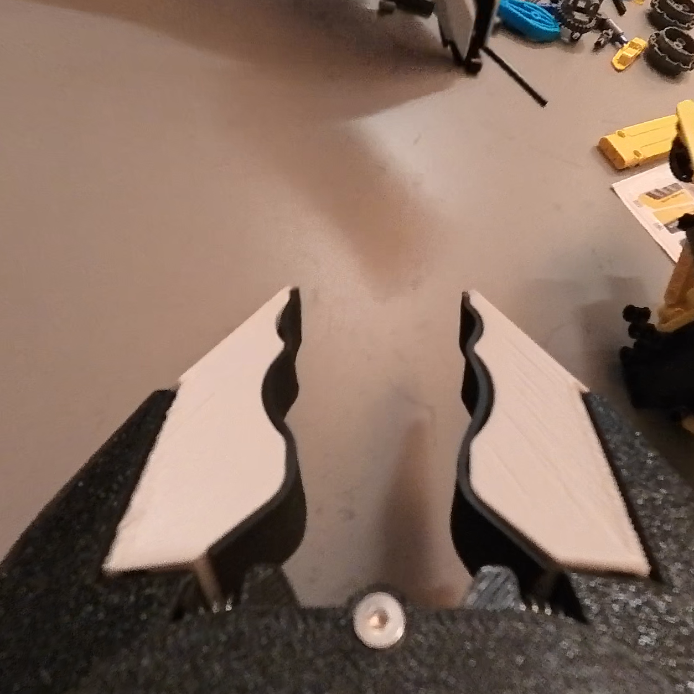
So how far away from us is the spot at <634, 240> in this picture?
Around 0.229 meters.
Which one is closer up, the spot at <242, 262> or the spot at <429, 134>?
That would be the spot at <242, 262>.
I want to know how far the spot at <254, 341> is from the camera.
Looks like 0.110 meters.
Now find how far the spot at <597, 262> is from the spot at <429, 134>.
Close to 0.113 meters.
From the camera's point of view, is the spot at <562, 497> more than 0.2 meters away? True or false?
False.
